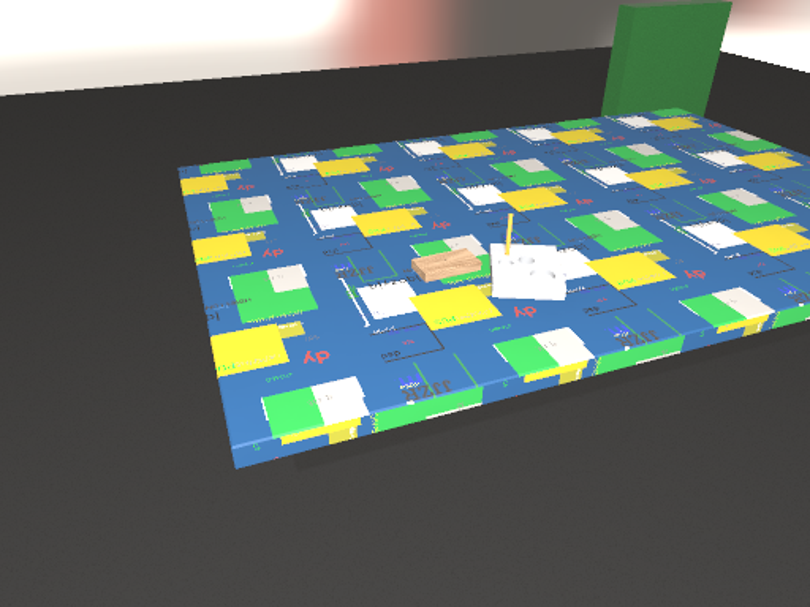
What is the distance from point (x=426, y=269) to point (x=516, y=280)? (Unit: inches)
5
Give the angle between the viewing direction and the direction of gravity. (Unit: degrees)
57
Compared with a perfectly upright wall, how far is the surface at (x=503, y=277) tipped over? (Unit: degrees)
89
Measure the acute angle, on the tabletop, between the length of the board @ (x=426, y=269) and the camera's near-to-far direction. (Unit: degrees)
66
